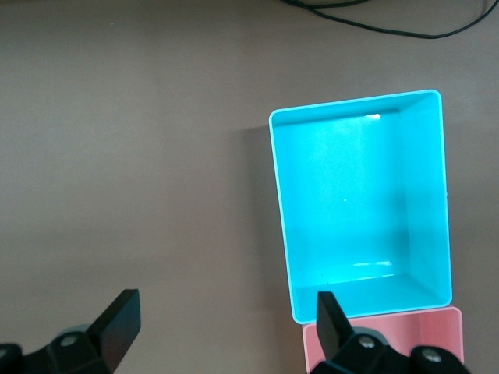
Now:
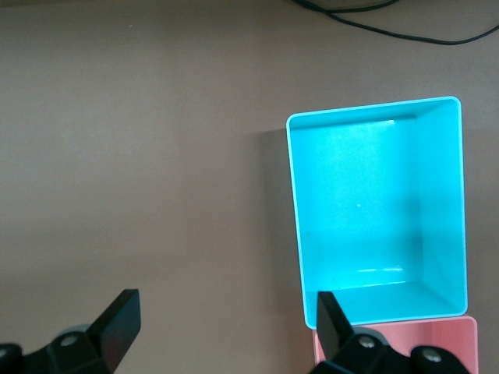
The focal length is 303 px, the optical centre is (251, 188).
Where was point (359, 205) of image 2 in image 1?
[345, 200]
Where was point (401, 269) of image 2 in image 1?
[389, 263]
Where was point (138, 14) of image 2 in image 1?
[118, 11]
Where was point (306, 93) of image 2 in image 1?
[289, 89]
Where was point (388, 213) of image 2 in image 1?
[374, 207]
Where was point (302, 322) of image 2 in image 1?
[290, 318]
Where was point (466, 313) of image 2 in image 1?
[451, 304]
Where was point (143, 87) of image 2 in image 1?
[126, 86]
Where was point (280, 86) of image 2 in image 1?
[264, 82]
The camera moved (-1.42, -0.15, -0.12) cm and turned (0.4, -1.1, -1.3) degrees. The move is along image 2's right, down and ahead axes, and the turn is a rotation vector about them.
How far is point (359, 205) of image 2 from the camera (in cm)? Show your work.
In image 1: (345, 200)
Lens distortion: small
With the camera's turn undone = (345, 200) rotated by (-0.4, 1.1, 1.3) degrees = (351, 204)
Parallax in x = 351 − 359 = -8 px, too small to triangulate
Depth ≈ 52.8 cm
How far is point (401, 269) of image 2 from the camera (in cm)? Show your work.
In image 1: (389, 263)
Lens distortion: small
With the camera's turn undone = (389, 263) rotated by (-0.4, 1.1, 1.3) degrees = (395, 269)
Parallax in x = 395 − 401 = -6 px, too small to triangulate
Depth ≈ 53.9 cm
